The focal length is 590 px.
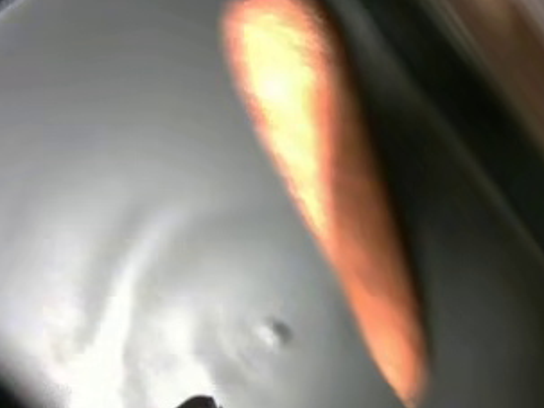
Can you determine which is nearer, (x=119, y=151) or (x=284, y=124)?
(x=284, y=124)

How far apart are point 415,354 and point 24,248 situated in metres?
0.124

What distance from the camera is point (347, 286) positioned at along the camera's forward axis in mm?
170

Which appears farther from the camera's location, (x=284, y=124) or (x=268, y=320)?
(x=268, y=320)

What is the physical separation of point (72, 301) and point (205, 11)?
0.097 meters

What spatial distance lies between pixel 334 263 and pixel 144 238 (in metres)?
0.061

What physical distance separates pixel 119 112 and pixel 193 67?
0.084 feet

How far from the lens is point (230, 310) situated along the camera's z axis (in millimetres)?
191

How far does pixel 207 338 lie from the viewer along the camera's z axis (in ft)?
0.631

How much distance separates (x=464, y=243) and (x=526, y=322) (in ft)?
0.116

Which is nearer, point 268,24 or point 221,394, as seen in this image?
point 268,24

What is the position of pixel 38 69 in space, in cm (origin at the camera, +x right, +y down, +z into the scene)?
(-6.6, -3.9, 18.8)

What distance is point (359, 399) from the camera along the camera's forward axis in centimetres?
19.0

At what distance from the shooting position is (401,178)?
18.1 cm

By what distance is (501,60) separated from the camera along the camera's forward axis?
0.174 m

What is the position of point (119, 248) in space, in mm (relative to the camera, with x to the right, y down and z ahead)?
(-45, 14, 192)

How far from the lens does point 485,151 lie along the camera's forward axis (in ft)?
0.574

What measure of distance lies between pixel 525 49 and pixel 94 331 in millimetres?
161

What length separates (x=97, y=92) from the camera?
0.187m

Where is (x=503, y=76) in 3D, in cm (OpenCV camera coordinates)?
(7.3, -4.0, 17.4)

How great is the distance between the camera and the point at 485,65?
0.174 meters
